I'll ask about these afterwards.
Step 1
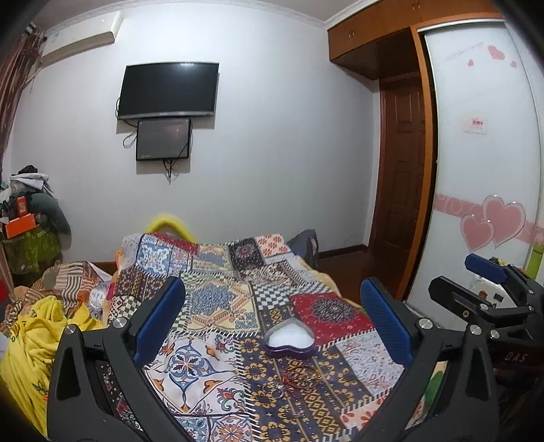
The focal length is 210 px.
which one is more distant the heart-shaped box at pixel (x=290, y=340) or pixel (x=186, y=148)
pixel (x=186, y=148)

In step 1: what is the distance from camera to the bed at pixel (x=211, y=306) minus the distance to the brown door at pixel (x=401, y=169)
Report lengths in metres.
-1.257

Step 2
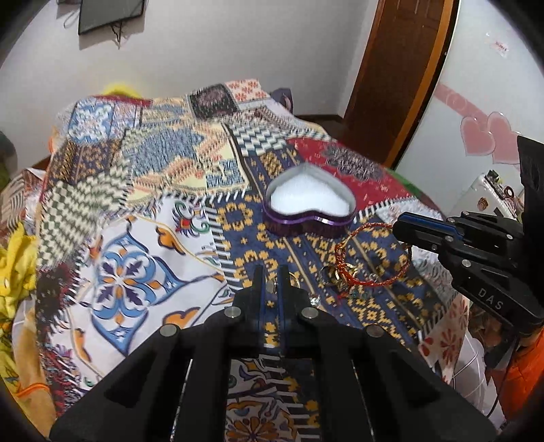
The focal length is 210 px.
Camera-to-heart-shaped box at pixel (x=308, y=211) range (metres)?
0.201

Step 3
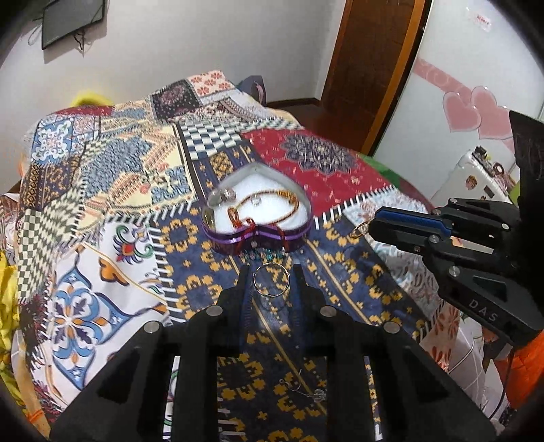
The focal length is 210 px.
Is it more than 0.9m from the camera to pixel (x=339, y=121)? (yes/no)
Yes

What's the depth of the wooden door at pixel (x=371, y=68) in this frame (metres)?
1.268

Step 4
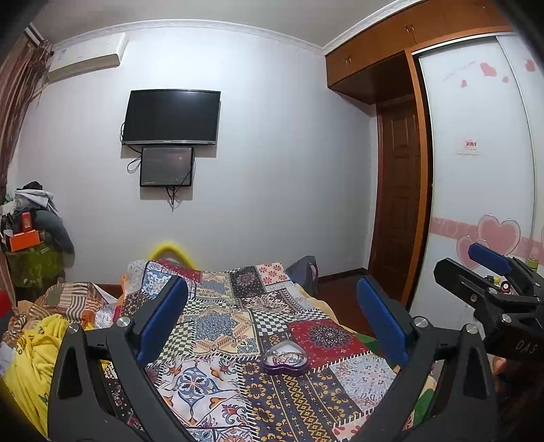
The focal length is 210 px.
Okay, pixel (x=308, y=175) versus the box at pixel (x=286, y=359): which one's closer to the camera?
box at pixel (x=286, y=359)

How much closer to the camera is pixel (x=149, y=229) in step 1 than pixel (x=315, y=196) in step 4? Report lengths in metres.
0.534

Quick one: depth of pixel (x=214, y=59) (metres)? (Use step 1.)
1.230

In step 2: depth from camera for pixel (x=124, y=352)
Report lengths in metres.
0.091

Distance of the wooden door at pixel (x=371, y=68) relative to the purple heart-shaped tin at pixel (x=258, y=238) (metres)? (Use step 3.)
1.877

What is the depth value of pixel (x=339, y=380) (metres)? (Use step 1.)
0.265

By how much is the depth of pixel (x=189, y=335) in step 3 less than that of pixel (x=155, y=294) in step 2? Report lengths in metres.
0.078

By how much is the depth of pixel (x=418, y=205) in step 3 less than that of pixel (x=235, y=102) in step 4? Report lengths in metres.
1.257

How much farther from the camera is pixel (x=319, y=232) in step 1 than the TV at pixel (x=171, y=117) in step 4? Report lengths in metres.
0.762

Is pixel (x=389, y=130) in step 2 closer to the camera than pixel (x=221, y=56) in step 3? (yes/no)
No

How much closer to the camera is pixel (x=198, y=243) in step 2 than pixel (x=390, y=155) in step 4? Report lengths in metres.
1.681

